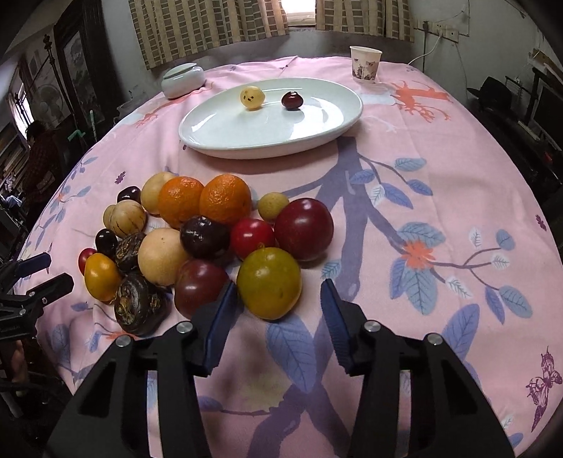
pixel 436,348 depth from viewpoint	2.2 inches
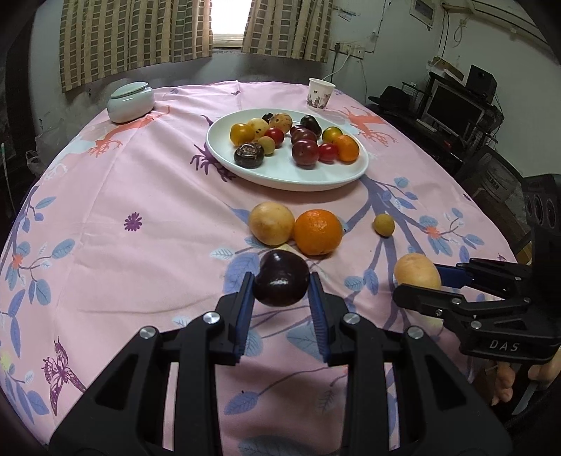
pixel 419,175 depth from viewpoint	13.8 inches
